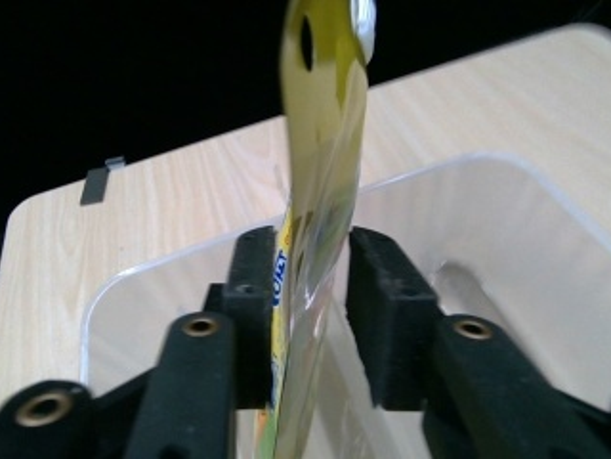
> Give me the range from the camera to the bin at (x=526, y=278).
Around 9.6 inches.
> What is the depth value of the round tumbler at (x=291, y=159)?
Not in view.
